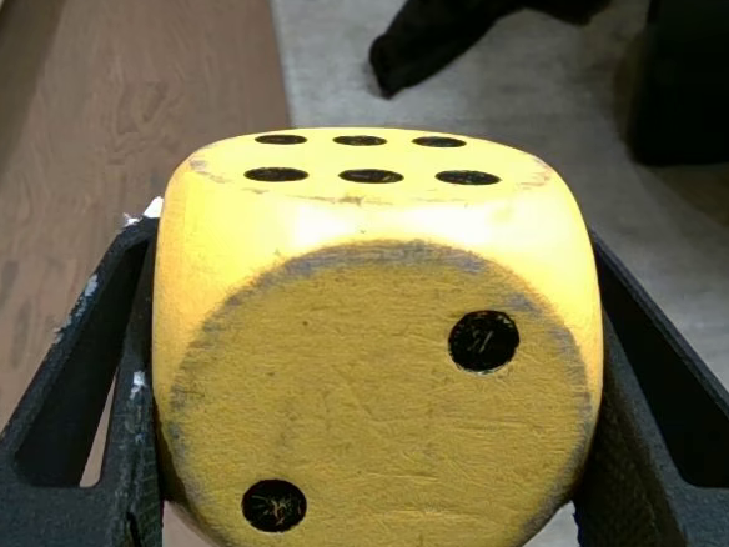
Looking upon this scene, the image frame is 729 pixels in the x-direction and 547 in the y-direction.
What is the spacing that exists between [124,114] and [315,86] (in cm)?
29.6

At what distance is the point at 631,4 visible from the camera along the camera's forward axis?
1.50 meters

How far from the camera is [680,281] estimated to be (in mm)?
1029

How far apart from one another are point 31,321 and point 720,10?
0.89 m

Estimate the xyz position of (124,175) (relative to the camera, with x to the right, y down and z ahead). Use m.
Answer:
(-0.334, -0.134, 1.100)

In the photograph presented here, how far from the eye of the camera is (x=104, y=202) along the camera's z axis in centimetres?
105.6

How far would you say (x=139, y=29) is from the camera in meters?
1.36

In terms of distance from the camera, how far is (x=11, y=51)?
1.30m

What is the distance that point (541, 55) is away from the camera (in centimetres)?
137.2

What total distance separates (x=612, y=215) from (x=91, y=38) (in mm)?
874

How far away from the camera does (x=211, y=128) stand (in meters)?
1.18

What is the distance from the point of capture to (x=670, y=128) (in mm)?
1135

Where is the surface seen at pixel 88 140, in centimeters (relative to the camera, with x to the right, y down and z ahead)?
(-40.2, -19.1, 114.8)

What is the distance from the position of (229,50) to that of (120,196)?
1.275 feet

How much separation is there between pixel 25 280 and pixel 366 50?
2.247ft

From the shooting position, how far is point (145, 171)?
1.11m

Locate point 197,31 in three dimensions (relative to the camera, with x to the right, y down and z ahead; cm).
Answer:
(-28.7, -40.9, 136.8)

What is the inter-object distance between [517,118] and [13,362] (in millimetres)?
791
